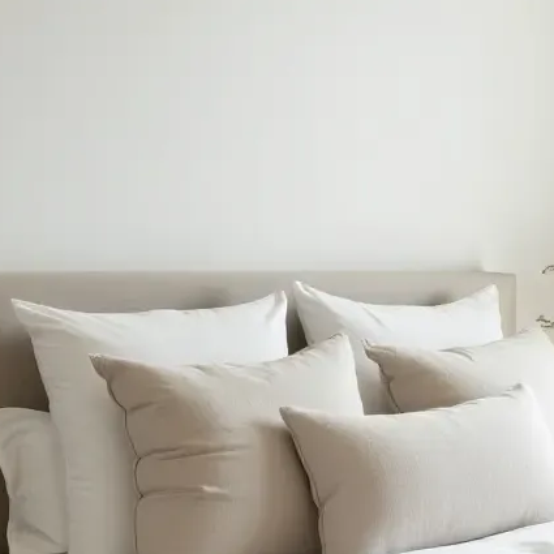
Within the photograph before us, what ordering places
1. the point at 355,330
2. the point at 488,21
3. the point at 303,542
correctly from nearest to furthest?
the point at 303,542
the point at 355,330
the point at 488,21

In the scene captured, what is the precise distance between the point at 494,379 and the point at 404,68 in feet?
3.46

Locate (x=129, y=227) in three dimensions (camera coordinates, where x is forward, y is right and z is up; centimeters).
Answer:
(318, -34, 11)

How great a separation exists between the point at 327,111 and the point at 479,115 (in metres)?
0.55

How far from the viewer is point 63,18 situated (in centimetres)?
308

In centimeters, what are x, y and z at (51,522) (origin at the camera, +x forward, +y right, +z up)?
(274, -45, -49)

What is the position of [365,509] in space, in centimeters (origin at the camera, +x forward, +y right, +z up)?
(247, 16, -43)

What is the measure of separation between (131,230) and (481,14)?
131 cm

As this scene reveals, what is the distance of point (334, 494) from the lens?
8.23ft

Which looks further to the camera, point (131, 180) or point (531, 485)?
point (131, 180)

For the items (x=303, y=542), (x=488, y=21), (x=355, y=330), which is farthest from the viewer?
(x=488, y=21)

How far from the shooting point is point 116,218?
3.16 meters

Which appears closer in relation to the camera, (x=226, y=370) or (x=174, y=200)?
(x=226, y=370)

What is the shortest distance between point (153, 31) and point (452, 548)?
1446 millimetres

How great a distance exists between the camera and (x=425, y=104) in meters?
3.74

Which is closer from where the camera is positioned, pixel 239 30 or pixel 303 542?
pixel 303 542

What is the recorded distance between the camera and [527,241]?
4.00m

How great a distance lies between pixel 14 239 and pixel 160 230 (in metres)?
0.37

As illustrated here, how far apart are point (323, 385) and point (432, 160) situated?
118cm

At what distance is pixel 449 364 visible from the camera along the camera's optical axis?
2.99 metres

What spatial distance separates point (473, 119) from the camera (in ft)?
12.7

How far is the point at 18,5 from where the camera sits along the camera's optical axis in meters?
3.02

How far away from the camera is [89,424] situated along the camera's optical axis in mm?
2709
